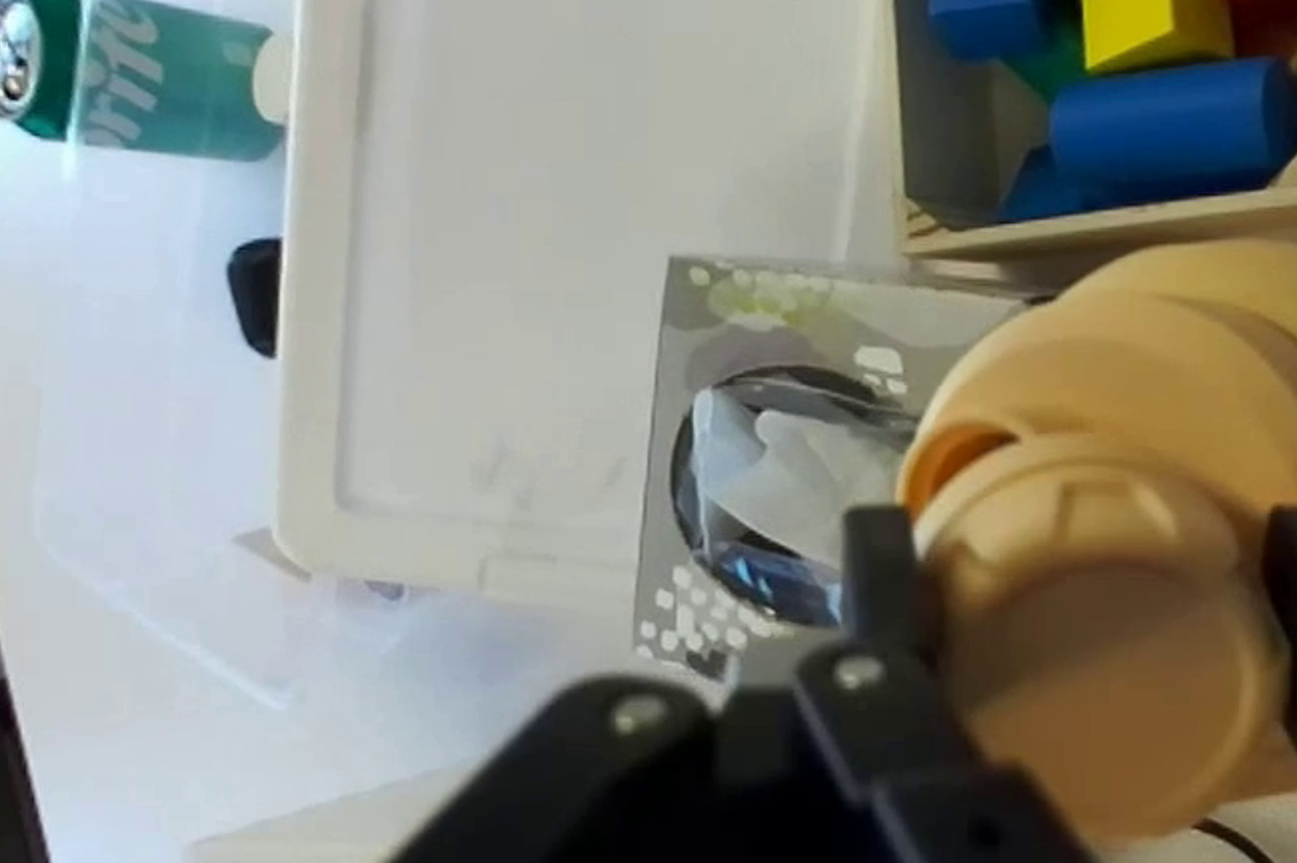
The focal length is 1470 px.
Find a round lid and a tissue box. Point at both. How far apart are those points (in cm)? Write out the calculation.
Round lid: pixel (1114, 650), depth ≈ 15.7 cm
Tissue box: pixel (812, 350), depth ≈ 37.7 cm
Gap across the image ≈ 5.6 cm
Depth gap = 37.7 − 15.7 = 22.0 cm
Distance = √(gap across the image² + depth gap²) = √(5.6² + 22.0²) = 22.7 cm
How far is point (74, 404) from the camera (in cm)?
68.9
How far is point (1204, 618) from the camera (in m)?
0.16
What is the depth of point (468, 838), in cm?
10.3
